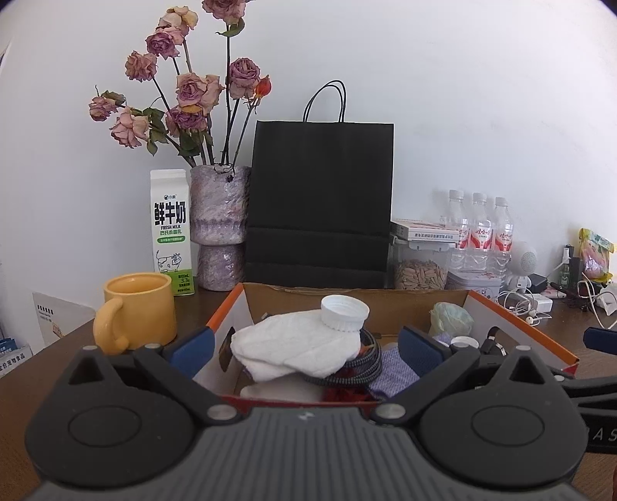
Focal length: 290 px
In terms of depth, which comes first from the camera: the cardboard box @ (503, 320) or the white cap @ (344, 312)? the white cap
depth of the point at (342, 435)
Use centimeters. 5.1 centimeters
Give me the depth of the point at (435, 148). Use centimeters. 56.1 centimeters
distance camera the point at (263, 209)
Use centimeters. 50.8 centimeters
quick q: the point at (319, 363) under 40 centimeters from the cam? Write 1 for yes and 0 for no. 1
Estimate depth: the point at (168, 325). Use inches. 13.0 inches
